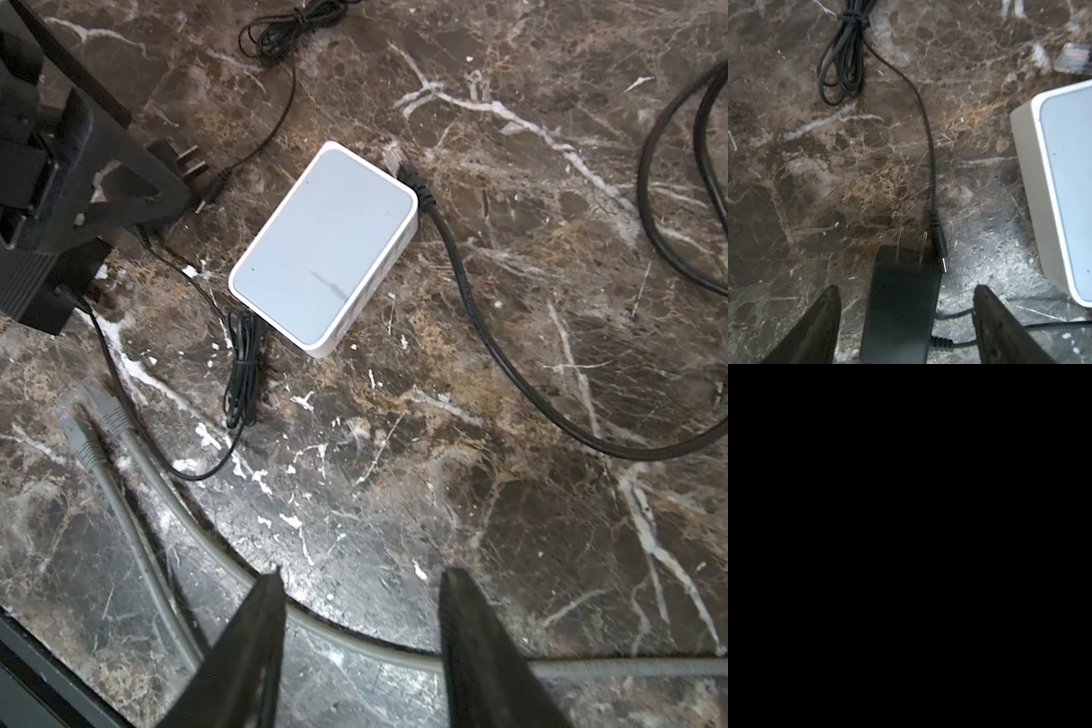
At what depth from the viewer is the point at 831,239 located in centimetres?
12.5

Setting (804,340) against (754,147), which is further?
(754,147)

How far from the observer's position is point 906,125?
12.3 cm

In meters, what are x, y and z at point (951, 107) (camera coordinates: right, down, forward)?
(0.025, -0.041, 0.123)

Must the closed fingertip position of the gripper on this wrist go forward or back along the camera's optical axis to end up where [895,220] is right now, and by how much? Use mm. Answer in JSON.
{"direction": "forward", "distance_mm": 30}

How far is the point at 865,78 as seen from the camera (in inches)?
4.81

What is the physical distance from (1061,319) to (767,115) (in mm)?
215

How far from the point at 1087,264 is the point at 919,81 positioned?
0.127 m

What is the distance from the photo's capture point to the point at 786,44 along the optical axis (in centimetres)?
12.2

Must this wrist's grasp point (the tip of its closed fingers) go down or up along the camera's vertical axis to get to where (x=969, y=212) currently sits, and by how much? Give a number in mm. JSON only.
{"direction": "up", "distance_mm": 33}

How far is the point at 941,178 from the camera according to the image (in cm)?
12.4

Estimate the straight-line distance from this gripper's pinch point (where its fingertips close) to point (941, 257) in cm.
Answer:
3.5

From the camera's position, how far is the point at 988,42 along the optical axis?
0.122 metres

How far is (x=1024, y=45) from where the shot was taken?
12.2 centimetres

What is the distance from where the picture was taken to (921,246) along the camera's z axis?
0.410 ft

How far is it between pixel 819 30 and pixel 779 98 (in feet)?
0.148

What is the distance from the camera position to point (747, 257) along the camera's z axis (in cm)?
12.5

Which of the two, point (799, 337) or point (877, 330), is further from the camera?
point (877, 330)

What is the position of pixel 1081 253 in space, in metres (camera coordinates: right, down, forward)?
(0.085, 0.033, 0.103)

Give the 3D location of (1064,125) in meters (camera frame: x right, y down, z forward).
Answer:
(0.075, -0.026, 0.101)

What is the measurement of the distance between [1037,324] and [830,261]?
0.132 meters

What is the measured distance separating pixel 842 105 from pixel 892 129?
0.033 m

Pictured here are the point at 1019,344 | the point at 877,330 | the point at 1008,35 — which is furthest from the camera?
the point at 1008,35

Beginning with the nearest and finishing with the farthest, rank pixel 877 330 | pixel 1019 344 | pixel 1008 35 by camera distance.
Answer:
pixel 1019 344 → pixel 877 330 → pixel 1008 35

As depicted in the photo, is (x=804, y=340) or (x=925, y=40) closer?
(x=804, y=340)

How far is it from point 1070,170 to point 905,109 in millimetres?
91

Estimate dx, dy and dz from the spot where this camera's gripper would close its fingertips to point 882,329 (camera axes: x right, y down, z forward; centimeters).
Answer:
(-1.2, 1.8, 0.7)
